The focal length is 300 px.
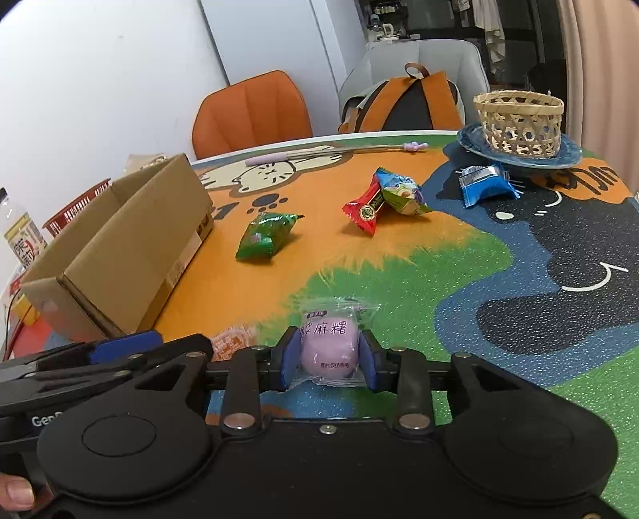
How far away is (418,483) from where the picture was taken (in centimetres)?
3.9

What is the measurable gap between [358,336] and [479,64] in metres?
0.78

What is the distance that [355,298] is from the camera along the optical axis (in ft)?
0.68

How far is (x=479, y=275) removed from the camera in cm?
19.1

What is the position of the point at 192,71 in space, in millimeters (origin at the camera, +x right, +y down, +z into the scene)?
(-552, -787, 948)

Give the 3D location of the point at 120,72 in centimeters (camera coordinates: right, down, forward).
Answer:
(-70.9, -65.5, 68.0)

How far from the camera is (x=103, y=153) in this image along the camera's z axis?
71.4cm

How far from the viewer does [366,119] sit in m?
0.69

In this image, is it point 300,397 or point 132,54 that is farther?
point 132,54

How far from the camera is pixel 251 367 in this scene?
84 mm

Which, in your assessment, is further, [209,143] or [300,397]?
[209,143]

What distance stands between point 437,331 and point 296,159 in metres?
0.38

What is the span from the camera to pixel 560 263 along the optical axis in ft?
0.57

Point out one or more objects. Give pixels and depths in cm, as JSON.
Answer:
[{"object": "pink mochi packet", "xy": [330, 339], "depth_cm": 13.0}, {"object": "red basket", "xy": [74, 208], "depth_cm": 49.3}, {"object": "orange chair", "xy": [252, 116], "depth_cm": 104.9}, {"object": "backpack", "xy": [411, 100], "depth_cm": 64.1}]

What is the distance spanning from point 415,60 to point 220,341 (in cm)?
88.7

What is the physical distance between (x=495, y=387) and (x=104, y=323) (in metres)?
0.24

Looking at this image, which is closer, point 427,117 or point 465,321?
point 465,321

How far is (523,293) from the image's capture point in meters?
0.17
